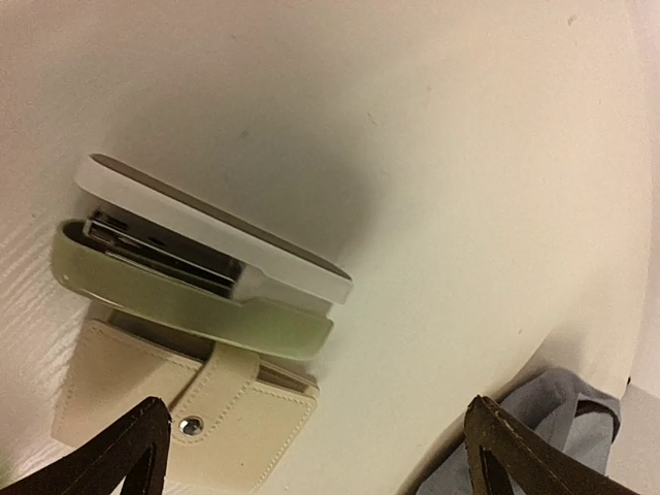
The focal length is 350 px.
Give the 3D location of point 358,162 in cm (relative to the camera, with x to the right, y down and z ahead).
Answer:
(1.6, -3.3, 14.6)

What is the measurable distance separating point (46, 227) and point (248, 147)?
0.082 meters

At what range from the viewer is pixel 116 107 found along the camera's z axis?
102 mm

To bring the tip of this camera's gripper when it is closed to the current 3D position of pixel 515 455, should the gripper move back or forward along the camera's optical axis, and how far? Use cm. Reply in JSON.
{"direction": "back", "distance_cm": 2.9}

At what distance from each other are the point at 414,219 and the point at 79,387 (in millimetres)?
164

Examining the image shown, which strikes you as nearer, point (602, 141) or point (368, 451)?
point (368, 451)

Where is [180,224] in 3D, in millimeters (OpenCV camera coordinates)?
(-41, -5, 96)

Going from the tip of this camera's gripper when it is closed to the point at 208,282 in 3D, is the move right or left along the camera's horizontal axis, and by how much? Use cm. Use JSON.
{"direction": "left", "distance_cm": 3.6}

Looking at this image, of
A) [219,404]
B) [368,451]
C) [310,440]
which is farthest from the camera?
[368,451]

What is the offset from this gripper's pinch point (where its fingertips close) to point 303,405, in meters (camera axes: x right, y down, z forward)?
(-0.008, 0.022, 0.052)

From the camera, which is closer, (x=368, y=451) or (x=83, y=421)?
(x=83, y=421)

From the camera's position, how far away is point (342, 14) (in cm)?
12.6

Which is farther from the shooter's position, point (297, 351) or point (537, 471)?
point (297, 351)

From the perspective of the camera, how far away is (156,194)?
92mm

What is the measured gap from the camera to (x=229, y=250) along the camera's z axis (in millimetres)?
104

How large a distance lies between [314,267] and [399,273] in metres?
0.066

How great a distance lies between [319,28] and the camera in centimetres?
12.4

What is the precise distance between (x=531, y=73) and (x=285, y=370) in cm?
22.8

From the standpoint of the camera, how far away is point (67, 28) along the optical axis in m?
0.086

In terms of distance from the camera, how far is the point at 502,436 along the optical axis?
7.2cm

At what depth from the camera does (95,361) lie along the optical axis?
105 mm

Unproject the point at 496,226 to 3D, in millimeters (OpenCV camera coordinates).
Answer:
(106, -9, 195)

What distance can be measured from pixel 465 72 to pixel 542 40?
3.74 inches

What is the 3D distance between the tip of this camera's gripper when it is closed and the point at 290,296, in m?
0.043

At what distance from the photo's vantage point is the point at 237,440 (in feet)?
0.438

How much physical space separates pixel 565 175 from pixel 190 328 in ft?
0.882

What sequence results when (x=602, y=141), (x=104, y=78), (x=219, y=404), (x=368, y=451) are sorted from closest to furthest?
(x=104, y=78) < (x=219, y=404) < (x=368, y=451) < (x=602, y=141)
